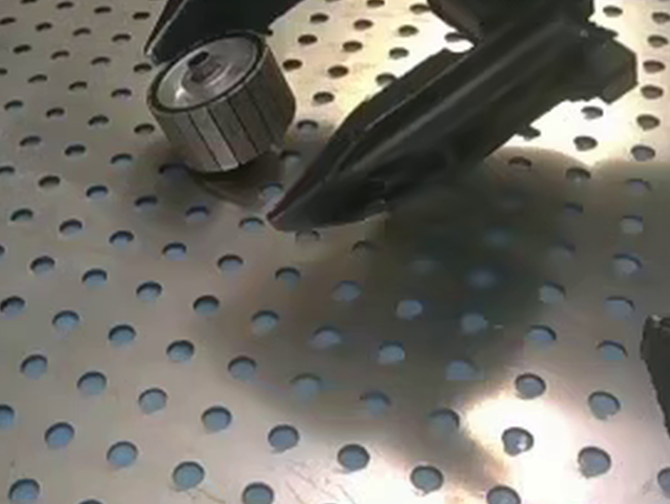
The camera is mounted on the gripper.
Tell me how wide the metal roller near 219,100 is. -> 3.5cm.
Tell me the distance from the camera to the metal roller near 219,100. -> 24.8cm.
